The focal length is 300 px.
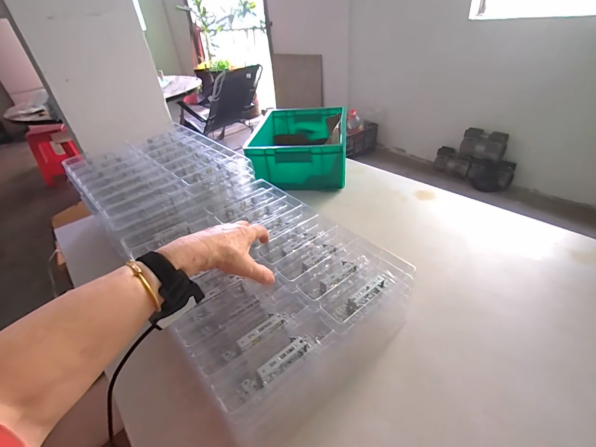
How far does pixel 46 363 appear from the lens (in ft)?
0.839

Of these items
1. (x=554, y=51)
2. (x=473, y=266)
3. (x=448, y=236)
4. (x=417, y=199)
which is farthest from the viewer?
(x=554, y=51)

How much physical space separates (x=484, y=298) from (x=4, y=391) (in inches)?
27.23

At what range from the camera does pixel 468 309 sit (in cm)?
57.9

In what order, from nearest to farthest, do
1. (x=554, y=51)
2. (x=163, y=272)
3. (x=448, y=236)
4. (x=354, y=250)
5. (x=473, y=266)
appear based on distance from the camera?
(x=163, y=272) → (x=354, y=250) → (x=473, y=266) → (x=448, y=236) → (x=554, y=51)

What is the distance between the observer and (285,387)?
371 millimetres

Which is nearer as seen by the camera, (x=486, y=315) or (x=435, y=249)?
(x=486, y=315)

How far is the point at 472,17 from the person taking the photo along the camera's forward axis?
6.922ft

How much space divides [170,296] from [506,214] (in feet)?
2.758

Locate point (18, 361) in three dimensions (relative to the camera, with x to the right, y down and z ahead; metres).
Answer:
(-0.221, 0.109, 0.239)

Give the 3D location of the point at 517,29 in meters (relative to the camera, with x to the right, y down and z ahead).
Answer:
(1.503, -1.330, 2.076)

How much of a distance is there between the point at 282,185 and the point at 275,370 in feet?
2.196

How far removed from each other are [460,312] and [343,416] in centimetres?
30.4

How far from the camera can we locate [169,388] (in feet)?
1.510

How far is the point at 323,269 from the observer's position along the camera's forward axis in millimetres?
523

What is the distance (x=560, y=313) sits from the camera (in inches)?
21.44

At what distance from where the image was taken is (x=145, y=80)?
189.5 centimetres

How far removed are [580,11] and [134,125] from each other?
2.766 metres

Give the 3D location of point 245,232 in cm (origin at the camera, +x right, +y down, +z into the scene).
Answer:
(-7.8, 1.3, 45.3)

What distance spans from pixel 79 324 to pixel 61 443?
607mm

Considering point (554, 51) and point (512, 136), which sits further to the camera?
point (512, 136)

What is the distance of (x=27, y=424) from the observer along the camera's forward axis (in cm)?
25.0
